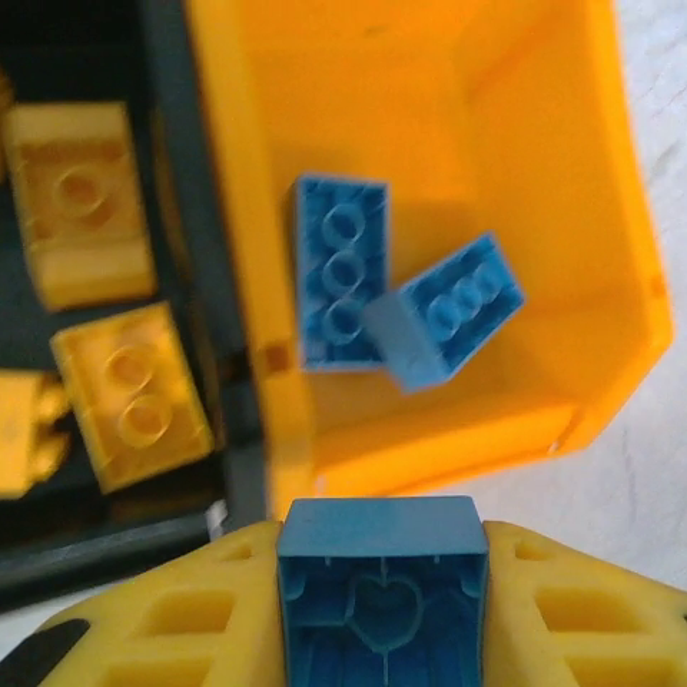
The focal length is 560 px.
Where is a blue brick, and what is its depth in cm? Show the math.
Position in the image: (381, 576)
Endpoints: (281, 591), (485, 591)
Size in pixels = 485 - 281 = 204 px
Real size ~ 2.7 cm
Depth = focal length * real size / size in pixels = 560 * 2.7 / 204 = 7.4 cm
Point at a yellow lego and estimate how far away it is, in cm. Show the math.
Position in the image: (69, 150)
Endpoints: (62, 104), (96, 303)
Size in pixels = sqrt((96 - 62)**2 + (303 - 104)**2) = 202 px
Real size ~ 5.9 cm
Depth = focal length * real size / size in pixels = 560 * 5.9 / 202 = 16.4 cm
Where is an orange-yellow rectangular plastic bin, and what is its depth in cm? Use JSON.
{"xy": [483, 106], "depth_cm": 21.6}
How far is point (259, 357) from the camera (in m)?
0.125
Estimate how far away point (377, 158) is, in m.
0.217
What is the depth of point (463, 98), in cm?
22.6
